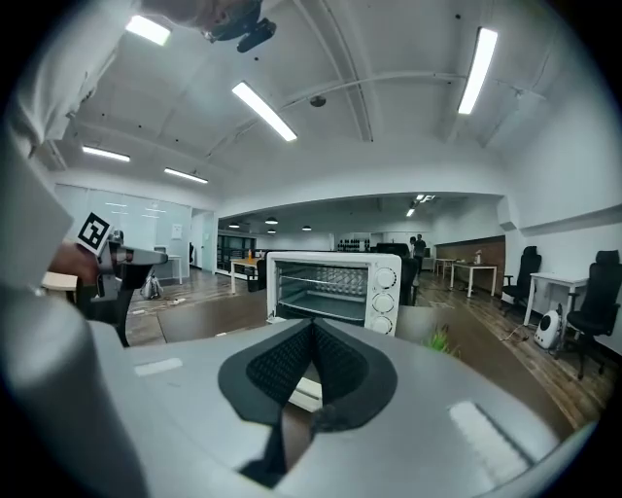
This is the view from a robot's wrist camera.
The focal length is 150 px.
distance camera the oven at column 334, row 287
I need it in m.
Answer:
0.628 m
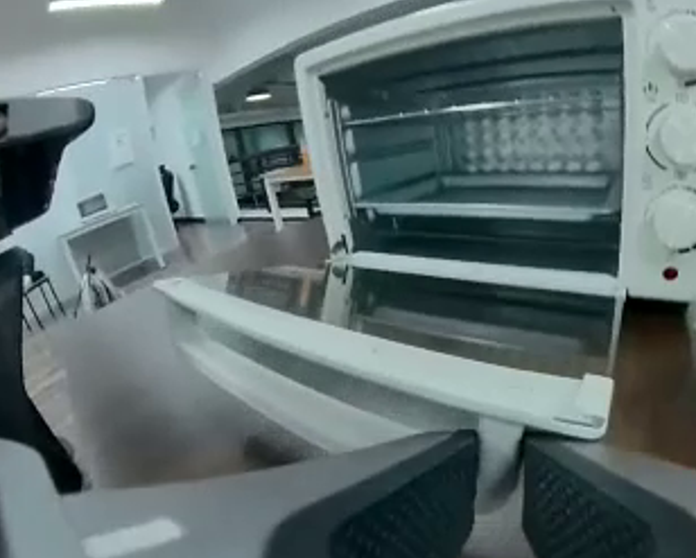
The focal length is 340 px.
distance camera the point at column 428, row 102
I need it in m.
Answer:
0.437 m
